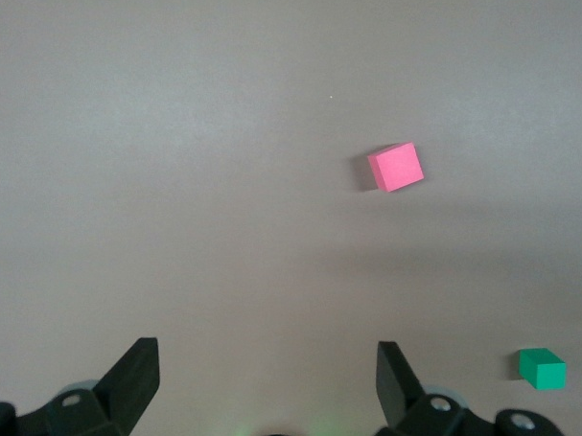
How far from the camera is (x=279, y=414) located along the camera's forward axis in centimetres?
70.4

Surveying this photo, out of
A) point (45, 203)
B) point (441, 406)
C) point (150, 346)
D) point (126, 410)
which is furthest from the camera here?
point (45, 203)

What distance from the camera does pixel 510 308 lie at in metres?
0.668

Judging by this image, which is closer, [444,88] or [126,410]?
[126,410]

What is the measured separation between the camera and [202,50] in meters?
0.590

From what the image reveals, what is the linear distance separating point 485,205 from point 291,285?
362 mm

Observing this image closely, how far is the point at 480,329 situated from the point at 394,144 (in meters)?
0.376

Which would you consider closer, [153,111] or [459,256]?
[153,111]

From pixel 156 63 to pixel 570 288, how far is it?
81.3 centimetres

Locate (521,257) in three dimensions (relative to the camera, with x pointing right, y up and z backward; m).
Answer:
(0.407, -0.070, -0.651)

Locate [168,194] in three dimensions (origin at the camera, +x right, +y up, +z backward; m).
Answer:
(-0.208, 0.041, -0.630)

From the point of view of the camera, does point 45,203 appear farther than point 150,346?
Yes

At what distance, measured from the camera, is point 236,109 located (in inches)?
23.89

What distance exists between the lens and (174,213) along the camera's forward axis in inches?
25.05

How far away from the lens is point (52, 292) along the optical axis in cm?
66.0

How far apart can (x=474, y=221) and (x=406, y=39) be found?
0.324 m

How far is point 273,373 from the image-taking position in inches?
27.11

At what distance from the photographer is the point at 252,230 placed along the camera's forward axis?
25.27 inches

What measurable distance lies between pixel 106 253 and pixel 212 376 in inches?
11.63

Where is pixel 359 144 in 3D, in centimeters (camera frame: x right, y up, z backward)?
(11.3, 12.2, -61.7)

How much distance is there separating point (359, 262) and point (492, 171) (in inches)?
10.73

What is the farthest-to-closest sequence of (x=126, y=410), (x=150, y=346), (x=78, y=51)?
(x=78, y=51), (x=150, y=346), (x=126, y=410)

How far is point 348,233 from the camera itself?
643mm
